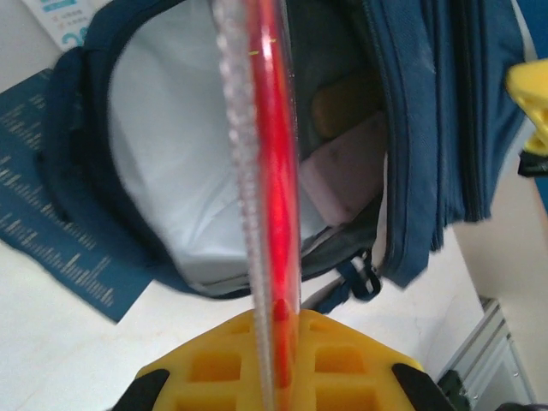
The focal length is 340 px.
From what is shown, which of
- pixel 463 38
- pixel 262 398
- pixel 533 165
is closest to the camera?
pixel 262 398

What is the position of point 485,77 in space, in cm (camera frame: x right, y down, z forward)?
(12.0, -7.2, 18.9)

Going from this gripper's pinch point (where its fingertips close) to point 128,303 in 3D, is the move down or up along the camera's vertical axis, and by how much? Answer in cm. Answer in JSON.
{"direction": "down", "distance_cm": 4.8}

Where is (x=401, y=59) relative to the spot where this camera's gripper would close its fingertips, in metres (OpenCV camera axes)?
(0.062, -0.107, 0.074)

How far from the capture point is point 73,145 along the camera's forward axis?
10.51 inches

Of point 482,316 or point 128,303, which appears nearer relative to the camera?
point 128,303

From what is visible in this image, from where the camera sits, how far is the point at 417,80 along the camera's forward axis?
0.568 feet

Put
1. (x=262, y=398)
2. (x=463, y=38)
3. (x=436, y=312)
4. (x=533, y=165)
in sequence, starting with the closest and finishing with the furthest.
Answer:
(x=262, y=398)
(x=463, y=38)
(x=533, y=165)
(x=436, y=312)

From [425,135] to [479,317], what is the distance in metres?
0.552

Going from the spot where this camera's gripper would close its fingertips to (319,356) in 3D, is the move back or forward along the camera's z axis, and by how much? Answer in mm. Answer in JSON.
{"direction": "back", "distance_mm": 24}

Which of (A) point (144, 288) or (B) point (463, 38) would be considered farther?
(A) point (144, 288)

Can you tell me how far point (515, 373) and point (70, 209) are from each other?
2.547 ft

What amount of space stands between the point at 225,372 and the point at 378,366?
0.031 m

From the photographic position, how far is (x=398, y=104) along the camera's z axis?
17.5 centimetres

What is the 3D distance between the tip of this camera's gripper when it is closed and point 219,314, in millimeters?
250

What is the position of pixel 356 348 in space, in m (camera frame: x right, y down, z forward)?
(0.017, 0.030, 0.070)

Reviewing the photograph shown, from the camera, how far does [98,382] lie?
10.24 inches

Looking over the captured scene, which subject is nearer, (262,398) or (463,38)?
(262,398)

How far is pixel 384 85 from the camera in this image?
17.3 cm

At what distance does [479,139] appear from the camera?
0.657 feet

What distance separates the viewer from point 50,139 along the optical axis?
0.264 metres

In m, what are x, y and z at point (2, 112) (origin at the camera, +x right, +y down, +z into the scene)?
(-0.208, -0.070, 0.256)

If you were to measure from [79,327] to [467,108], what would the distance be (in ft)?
1.031

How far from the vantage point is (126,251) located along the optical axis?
11.11 inches

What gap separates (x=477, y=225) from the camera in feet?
2.087

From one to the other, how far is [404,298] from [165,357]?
0.481 m

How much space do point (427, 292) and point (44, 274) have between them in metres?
0.500
